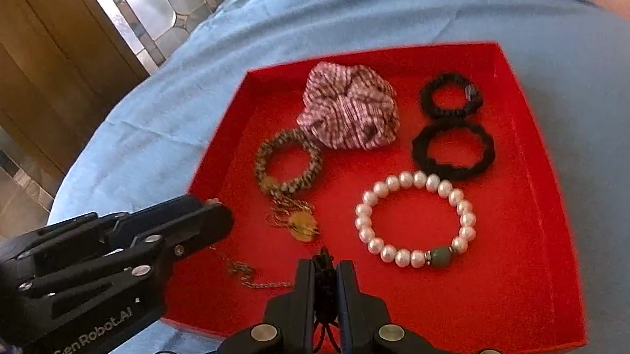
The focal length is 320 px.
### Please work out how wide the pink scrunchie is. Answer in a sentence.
Measured across, the pink scrunchie comes to 7.1 centimetres.

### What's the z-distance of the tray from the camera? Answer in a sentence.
From the viewpoint of this photo, the tray is 14.6 centimetres away.

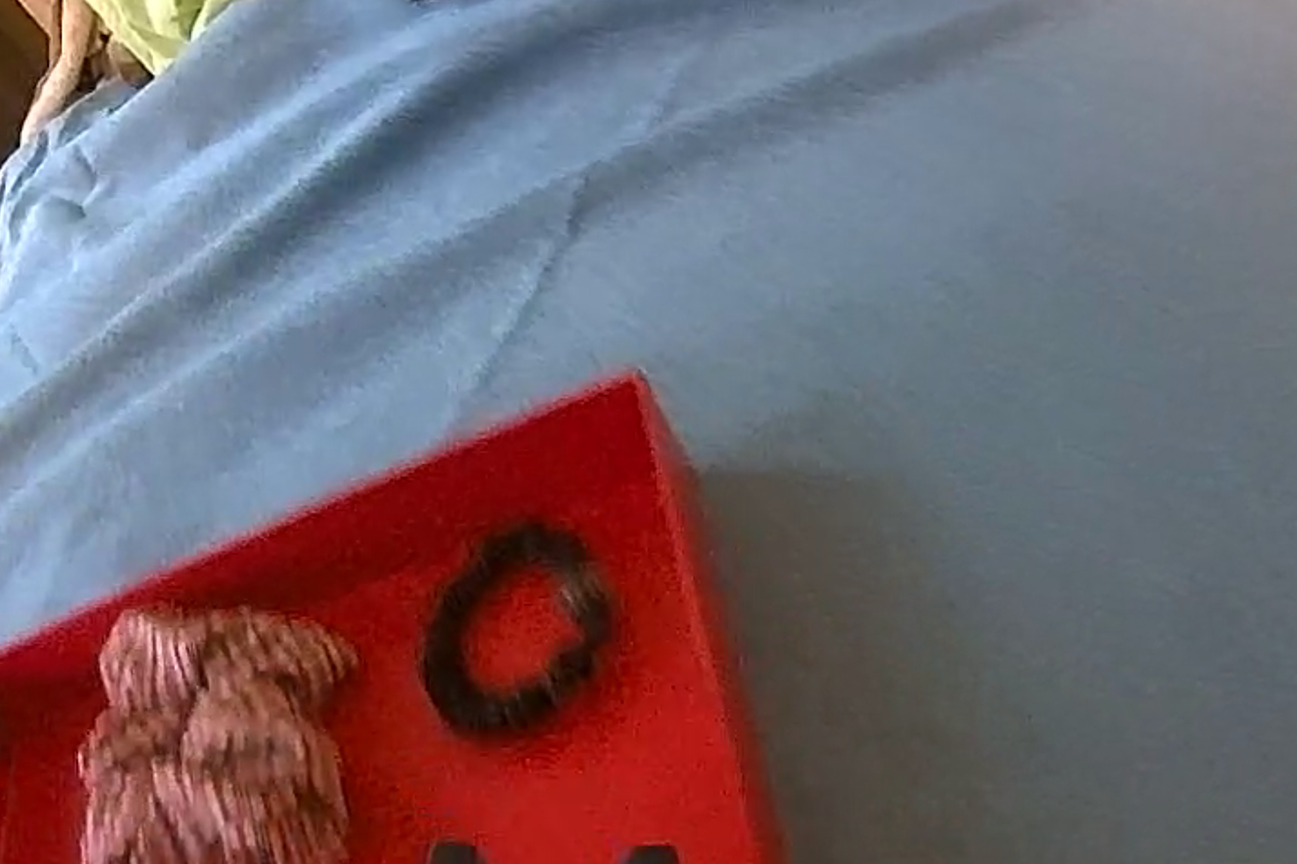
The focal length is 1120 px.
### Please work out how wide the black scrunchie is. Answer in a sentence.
Measured across, the black scrunchie comes to 5.4 centimetres.

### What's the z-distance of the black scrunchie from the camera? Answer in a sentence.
From the viewpoint of this photo, the black scrunchie is 26.0 centimetres away.

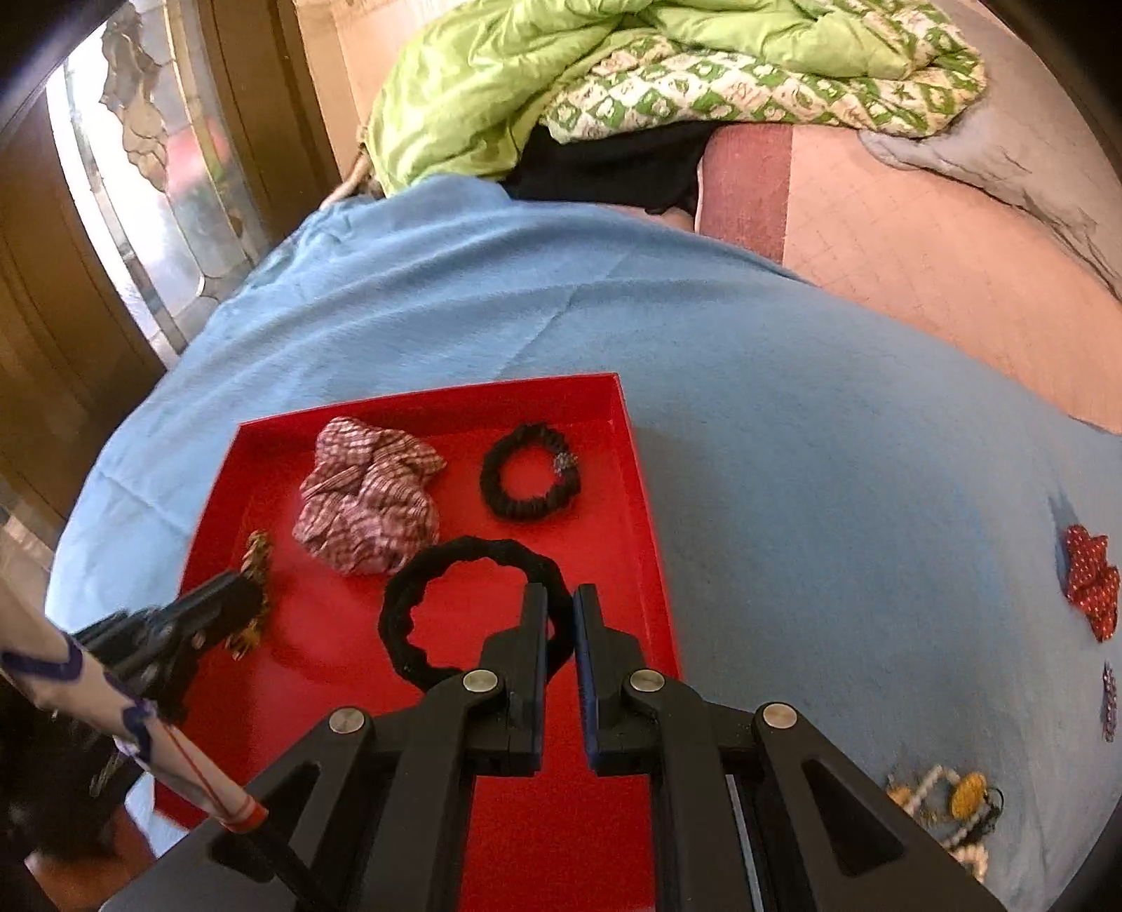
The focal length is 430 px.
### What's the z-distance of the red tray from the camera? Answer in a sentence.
From the viewpoint of this photo, the red tray is 12.7 centimetres away.

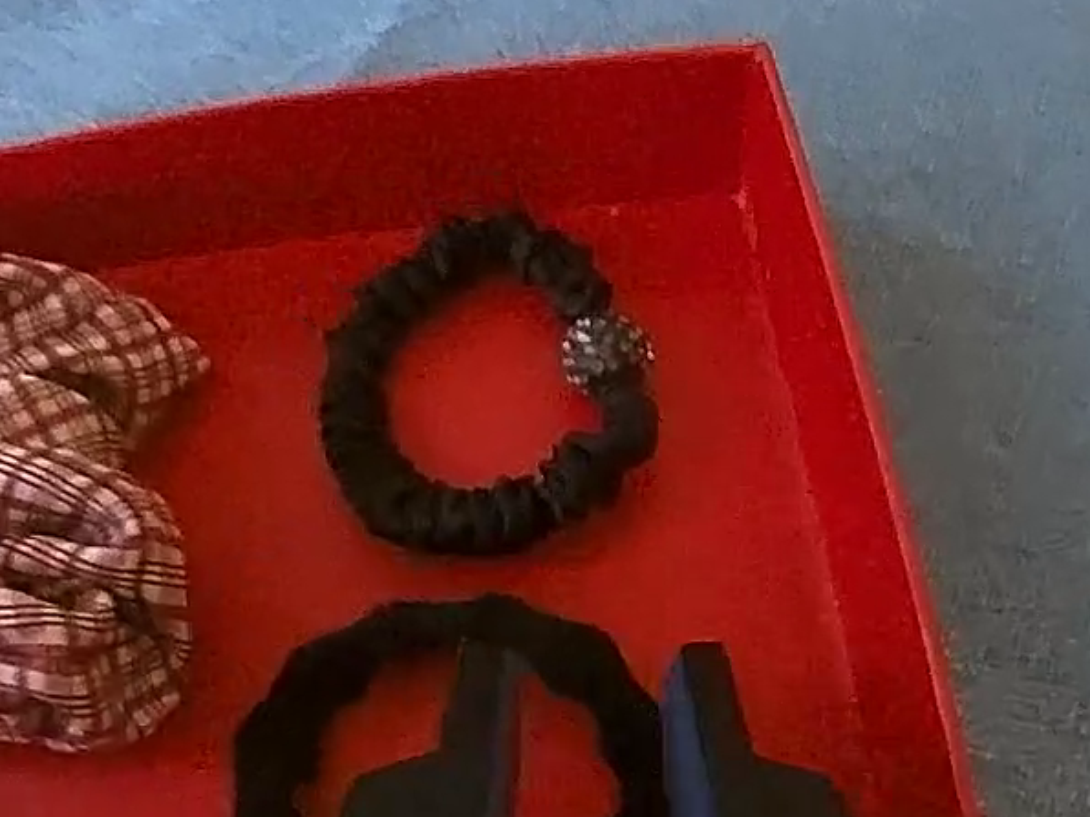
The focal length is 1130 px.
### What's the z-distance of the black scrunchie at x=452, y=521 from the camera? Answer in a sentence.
From the viewpoint of this photo, the black scrunchie at x=452, y=521 is 15.9 centimetres away.

